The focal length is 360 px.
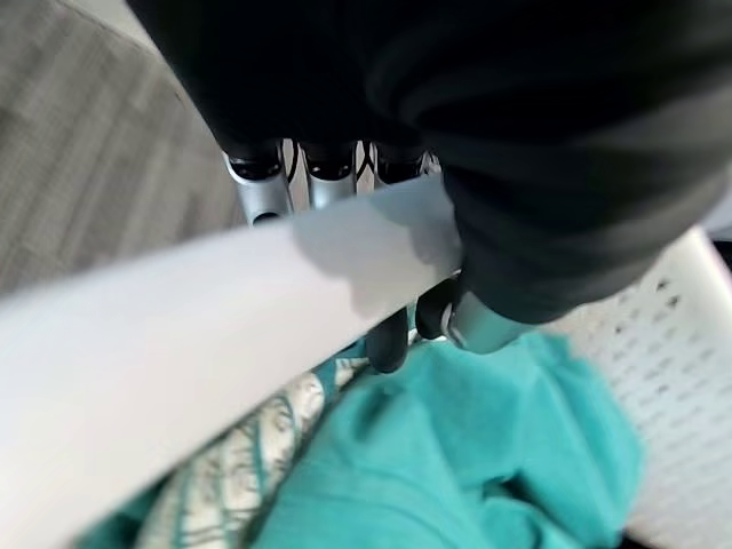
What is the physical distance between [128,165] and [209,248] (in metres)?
0.696

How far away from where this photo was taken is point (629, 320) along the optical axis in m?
0.185

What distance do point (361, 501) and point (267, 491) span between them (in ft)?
0.091

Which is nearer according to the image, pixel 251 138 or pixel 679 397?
pixel 251 138

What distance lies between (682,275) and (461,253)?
140mm

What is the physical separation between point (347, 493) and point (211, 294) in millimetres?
75

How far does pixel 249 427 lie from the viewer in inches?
4.28

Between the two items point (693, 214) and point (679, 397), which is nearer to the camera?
point (693, 214)

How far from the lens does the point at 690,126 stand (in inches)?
1.69

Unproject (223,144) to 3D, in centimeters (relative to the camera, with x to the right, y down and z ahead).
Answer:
(-3.6, -3.7, 8.6)

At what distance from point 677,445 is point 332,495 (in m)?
0.194

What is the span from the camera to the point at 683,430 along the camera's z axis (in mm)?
184

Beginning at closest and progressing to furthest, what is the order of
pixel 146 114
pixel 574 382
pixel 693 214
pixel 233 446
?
pixel 693 214 < pixel 233 446 < pixel 574 382 < pixel 146 114

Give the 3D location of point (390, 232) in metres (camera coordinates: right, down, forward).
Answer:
(0.004, -0.015, 0.083)

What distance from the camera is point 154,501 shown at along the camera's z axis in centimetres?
9.8

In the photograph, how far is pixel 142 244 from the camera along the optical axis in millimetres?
590

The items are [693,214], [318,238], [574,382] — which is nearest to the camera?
[693,214]

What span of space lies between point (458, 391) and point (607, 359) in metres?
0.106

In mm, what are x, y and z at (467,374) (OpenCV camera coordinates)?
(38, 31, 142)

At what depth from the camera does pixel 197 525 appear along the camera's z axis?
9.5 centimetres

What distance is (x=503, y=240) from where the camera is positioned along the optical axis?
64mm

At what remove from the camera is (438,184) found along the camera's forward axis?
3.73 inches
